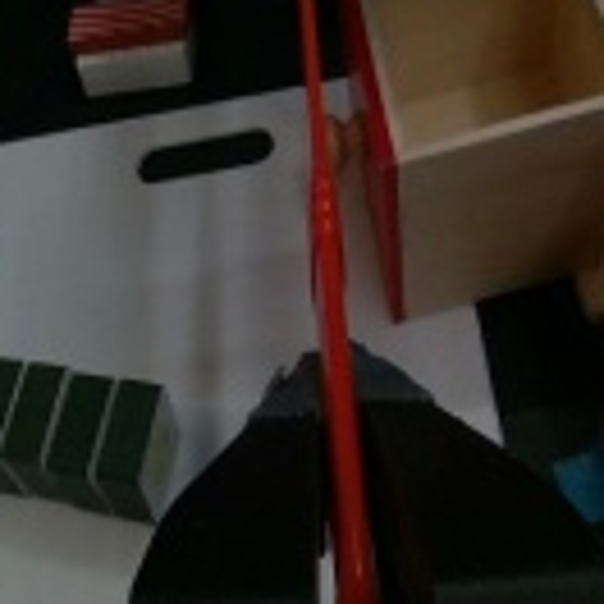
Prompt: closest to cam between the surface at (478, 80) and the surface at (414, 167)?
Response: the surface at (414, 167)

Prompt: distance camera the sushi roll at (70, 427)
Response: 314 millimetres

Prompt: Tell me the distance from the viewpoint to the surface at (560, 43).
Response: 377 millimetres

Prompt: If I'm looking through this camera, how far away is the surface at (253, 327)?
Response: 374 millimetres

